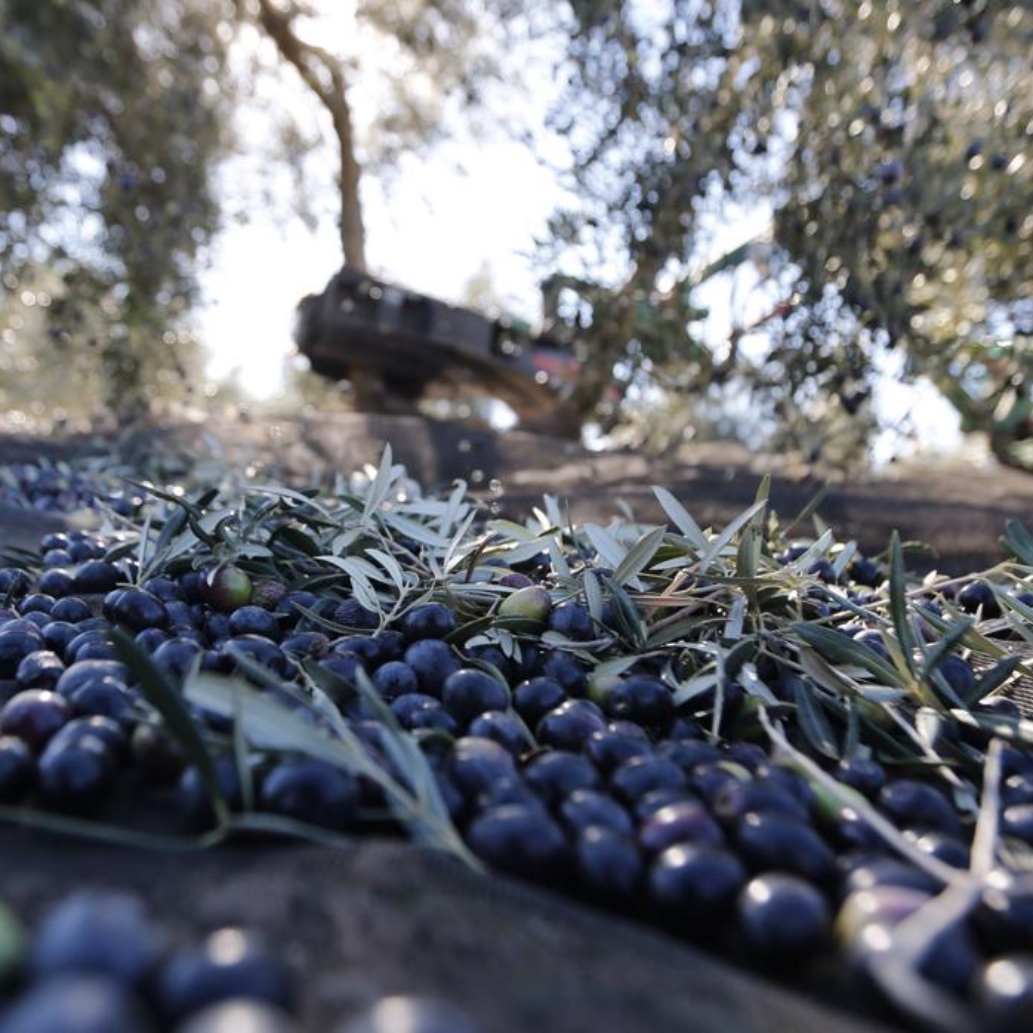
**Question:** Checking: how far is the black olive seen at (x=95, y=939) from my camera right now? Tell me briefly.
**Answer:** Maybe 0.135 metres.

